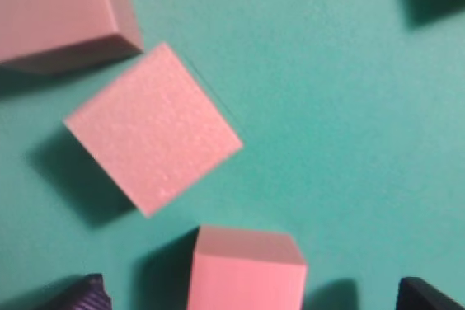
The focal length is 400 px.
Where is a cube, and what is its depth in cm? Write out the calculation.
Pixel: (248, 276)
Edge pixels: (190, 293), (301, 306)
Apparent span = sqrt((301 - 190)^2 + (306 - 293)^2) = 112 px
Actual span ≈ 2.9 cm
Distance from the camera = focal length * actual span / apparent span = 400 * 2.9 / 112 = 10.4 cm
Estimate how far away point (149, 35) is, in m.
0.121
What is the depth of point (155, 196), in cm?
9.8
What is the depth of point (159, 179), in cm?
9.7
